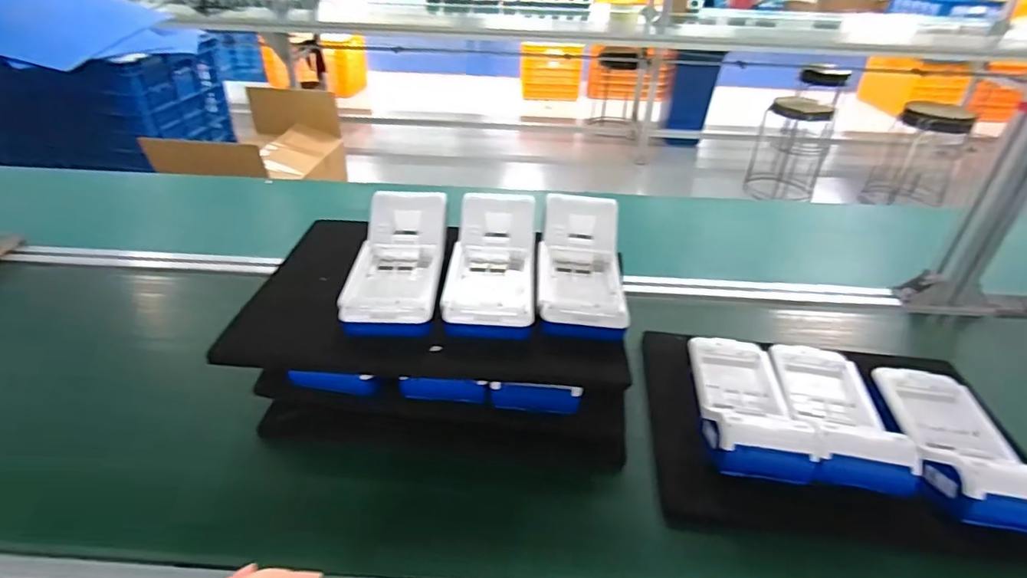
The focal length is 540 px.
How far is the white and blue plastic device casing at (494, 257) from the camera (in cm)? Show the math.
Edge pixels: (489, 192), (488, 338)
Real size ≈ 14.0 cm
Size in the image = √((489 - 488)² + (338 - 192)²) = 146 px
Depth = focal length · real size / size in the image = 540 · 14.0 / 146 = 51.8 cm
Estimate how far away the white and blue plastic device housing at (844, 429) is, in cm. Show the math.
Edge pixels: (771, 346), (912, 495)
Real size ≈ 19.7 cm
Size in the image = √((912 - 771)² + (495 - 346)²) = 205 px
Depth = focal length · real size / size in the image = 540 · 19.7 / 205 = 51.9 cm
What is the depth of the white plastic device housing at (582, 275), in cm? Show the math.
Edge pixels: (583, 196), (582, 338)
Real size ≈ 13.8 cm
Size in the image = √((583 - 582)² + (338 - 196)²) = 142 px
Depth = focal length · real size / size in the image = 540 · 13.8 / 142 = 52.5 cm
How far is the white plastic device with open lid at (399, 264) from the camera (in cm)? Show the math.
Edge pixels: (406, 191), (380, 335)
Real size ≈ 14.1 cm
Size in the image = √((406 - 380)² + (335 - 191)²) = 146 px
Depth = focal length · real size / size in the image = 540 · 14.1 / 146 = 52.2 cm
